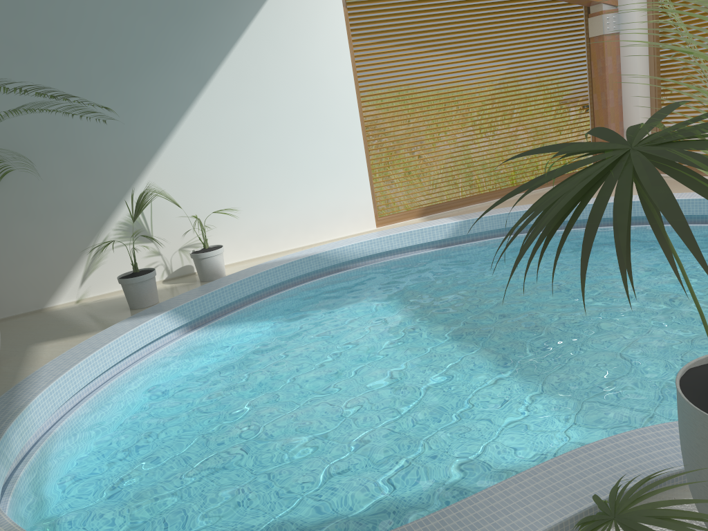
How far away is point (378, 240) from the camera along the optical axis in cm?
797

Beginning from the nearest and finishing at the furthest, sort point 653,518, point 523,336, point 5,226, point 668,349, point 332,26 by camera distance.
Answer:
point 653,518 → point 668,349 → point 523,336 → point 5,226 → point 332,26

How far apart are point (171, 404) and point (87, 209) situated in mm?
3521

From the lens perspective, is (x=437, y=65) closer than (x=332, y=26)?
No

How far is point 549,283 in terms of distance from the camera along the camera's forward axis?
20.4 ft

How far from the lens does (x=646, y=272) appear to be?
19.9 ft

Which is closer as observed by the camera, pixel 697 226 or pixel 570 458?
pixel 570 458

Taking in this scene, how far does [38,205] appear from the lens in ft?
23.4

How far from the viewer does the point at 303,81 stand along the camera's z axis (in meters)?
8.01

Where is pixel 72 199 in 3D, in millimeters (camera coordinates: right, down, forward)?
(-3324, -781, 7252)

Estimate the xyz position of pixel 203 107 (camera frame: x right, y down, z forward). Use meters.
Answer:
(-1.87, -1.96, 7.61)

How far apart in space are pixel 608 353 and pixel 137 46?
20.0 feet

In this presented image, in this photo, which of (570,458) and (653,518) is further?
(570,458)

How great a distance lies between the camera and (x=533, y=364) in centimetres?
452

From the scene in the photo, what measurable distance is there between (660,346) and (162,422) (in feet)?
12.2

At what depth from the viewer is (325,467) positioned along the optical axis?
3653 mm

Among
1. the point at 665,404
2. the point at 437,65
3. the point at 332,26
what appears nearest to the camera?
the point at 665,404

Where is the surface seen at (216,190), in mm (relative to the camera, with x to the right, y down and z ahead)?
(-1757, -961, 7851)

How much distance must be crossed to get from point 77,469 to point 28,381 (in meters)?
1.17

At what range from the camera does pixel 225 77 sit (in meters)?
7.65

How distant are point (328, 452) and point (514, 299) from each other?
2.83m

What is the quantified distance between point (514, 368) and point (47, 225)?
5.62 metres

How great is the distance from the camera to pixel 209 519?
335 cm
